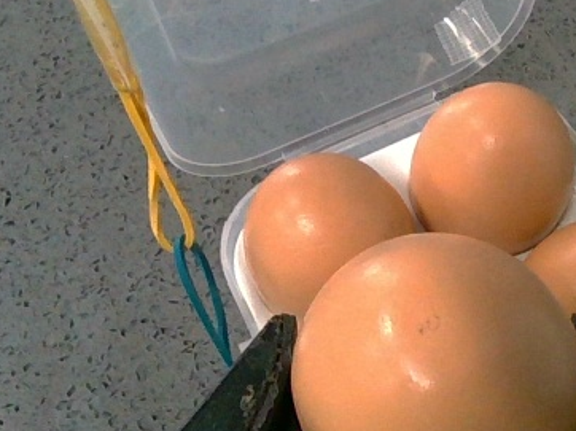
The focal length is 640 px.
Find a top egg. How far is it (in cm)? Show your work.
Location: (490, 177)
Opposite edges: (417, 141), (571, 185)
Apparent span = √((571 − 417)² + (185 − 141)²) = 160 px
Actual span ≈ 4.0 cm
Distance = focal length × actual span / apparent span = 640 × 4.0 / 160 = 16.0 cm
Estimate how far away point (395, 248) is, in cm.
8.7
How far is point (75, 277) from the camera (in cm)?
19.9
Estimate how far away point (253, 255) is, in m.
0.143
